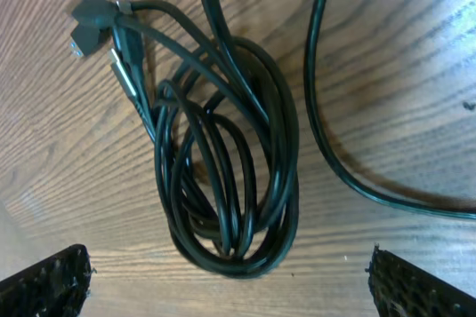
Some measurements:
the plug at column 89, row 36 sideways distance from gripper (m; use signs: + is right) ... -0.090
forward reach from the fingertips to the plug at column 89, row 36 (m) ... 0.125
